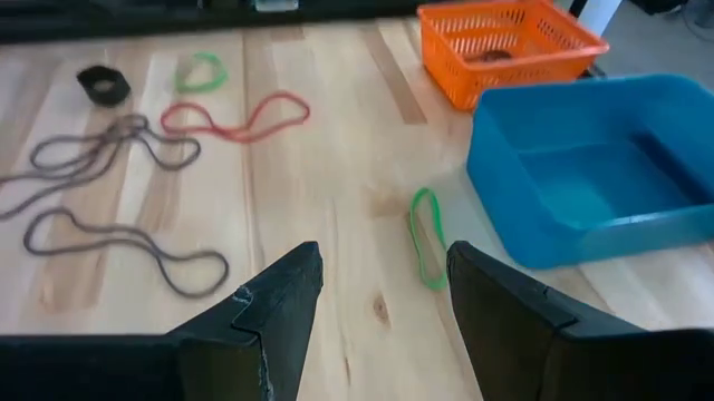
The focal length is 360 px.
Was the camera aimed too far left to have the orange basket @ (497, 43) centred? Yes.
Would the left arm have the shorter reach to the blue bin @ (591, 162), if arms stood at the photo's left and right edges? No.
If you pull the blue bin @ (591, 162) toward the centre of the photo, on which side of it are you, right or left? Left.
